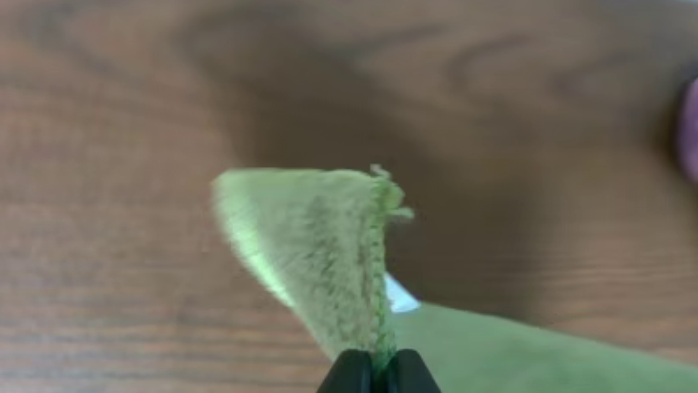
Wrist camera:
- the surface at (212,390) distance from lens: 36 centimetres
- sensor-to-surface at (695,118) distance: 50 centimetres
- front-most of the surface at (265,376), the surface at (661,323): The surface at (265,376)
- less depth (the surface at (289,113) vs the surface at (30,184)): The surface at (30,184)
